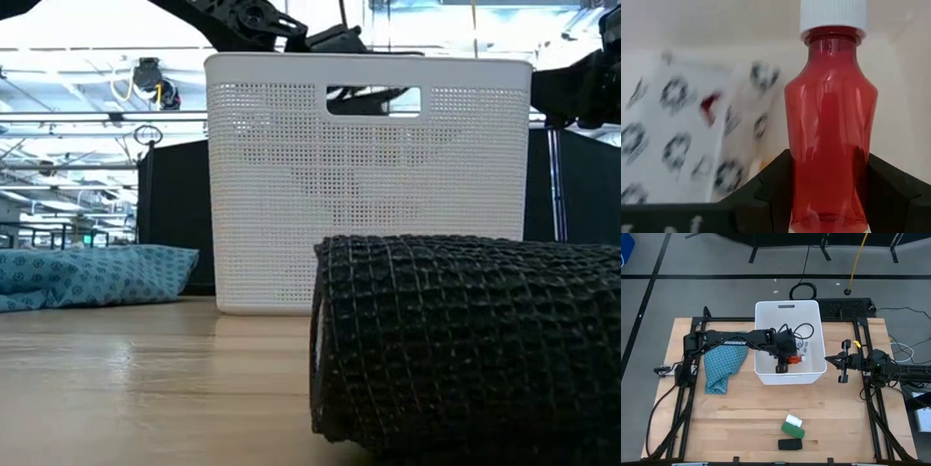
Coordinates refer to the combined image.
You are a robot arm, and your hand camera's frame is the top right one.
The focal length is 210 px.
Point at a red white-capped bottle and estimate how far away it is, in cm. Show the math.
Pixel: (830, 123)
Opposite edges: (786, 116), (873, 116)
Size in pixels = 873 - 786 = 87 px
Physical size: about 3.7 cm
Depth = focal length * physical size / size in pixels = 210 * 3.7 / 87 = 8.9 cm
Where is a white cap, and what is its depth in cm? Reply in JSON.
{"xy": [833, 15], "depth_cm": 8.1}
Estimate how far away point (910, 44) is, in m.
0.21
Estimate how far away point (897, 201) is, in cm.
6.4
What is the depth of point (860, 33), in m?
0.09
